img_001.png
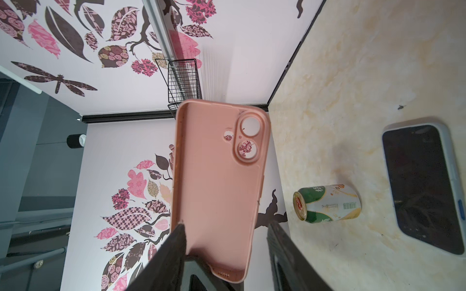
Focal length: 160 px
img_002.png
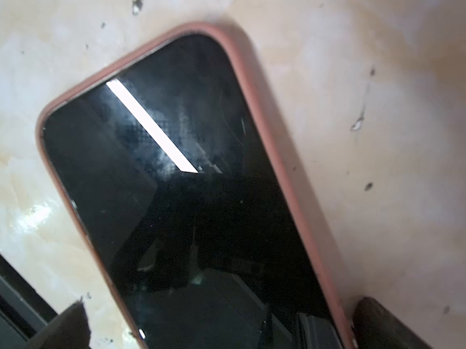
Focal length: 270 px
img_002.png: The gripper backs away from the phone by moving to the right.
